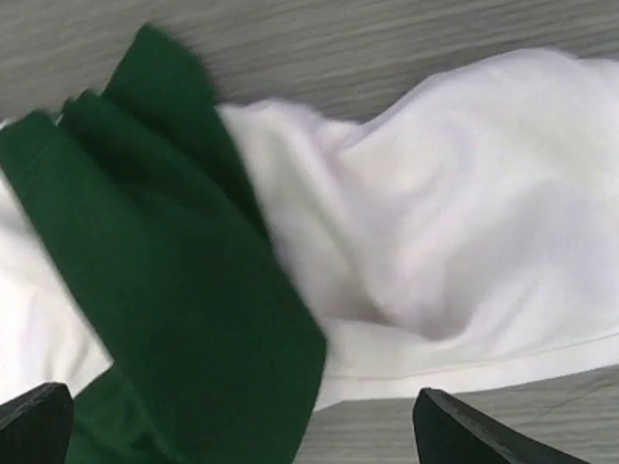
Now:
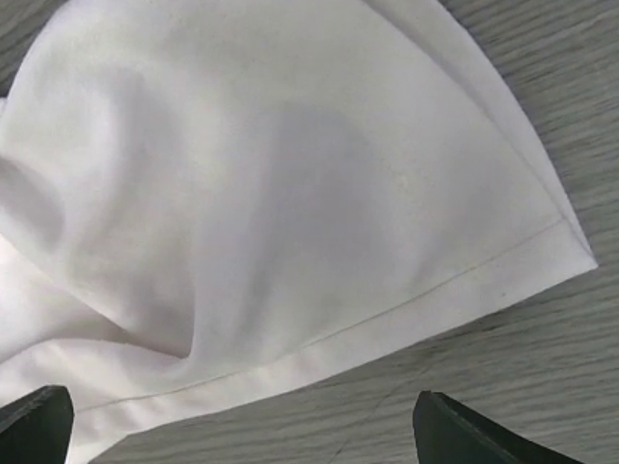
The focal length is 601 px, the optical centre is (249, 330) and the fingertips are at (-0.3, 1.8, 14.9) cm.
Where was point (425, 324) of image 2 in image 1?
[610, 355]
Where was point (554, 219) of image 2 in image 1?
out of view
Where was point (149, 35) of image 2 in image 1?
[496, 112]
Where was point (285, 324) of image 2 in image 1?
[522, 333]
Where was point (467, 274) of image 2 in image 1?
out of view
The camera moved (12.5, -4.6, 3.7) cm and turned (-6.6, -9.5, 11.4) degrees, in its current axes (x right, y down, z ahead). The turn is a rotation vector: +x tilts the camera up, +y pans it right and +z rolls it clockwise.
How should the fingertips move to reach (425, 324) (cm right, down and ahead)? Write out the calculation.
Same point in image 1: (610, 355)
Lens distortion: small
Corrected for the turn = (610, 355) rotated by (6.6, 9.5, -11.4) degrees = (756, 192)
Shift in x = 756 - 425 = 331 px
Pixels from centre = 756 - 249 = 507 px
Depth = (focal length * move right - pixels from centre * move ahead) / shift = (601 * 12.5 - 507 * 3.7) / 331 = (7512.5 - 1875.9) / 331 = 5636.6 / 331 = 17.0 cm
Right of the camera = (x - centre x) * depth / focal length = (425 - 249) * 17.0 / 601 = 5.0 cm
Down from the camera = (y - centre y) * depth / focal length = (324 - 330) * 17.0 / 601 = -0.2 cm
From the fingertips = (right, down, depth) - fingertips = (5.0, -0.2, 17.0) - (-0.3, 1.8, 14.9) = (5.3, -2.0, 2.1) cm
Would closing now pinch that exact spot? no
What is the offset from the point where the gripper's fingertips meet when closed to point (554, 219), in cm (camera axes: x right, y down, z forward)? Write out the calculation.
Same point in image 1: out of view, so can't triangulate
Depth by eye ≈ 14.6 cm
Right of the camera = (x - centre x) * depth / focal length = (554 - 249) * 14.6 / 601 = 7.4 cm
Down from the camera = (y - centre y) * depth / focal length = (219 - 330) * 14.6 / 601 = -2.7 cm
From the fingertips = (right, down, depth) - fingertips = (7.4, -2.7, 14.6) - (-0.3, 1.8, 14.9) = (7.7, -4.5, -0.3) cm
Would closing now pinch that exact spot? no
